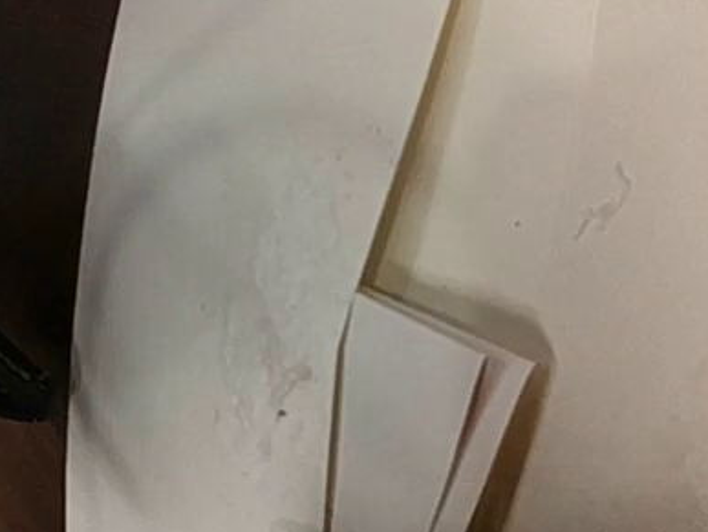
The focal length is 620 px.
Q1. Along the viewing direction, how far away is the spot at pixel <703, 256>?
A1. 7.6 cm

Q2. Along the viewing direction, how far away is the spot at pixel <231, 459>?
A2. 12.0 cm

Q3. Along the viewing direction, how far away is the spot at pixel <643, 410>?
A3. 8.0 cm

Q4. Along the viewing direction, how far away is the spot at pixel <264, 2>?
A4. 11.2 cm

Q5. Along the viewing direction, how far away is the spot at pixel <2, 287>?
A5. 16.8 cm

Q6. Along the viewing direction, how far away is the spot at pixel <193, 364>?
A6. 12.4 cm

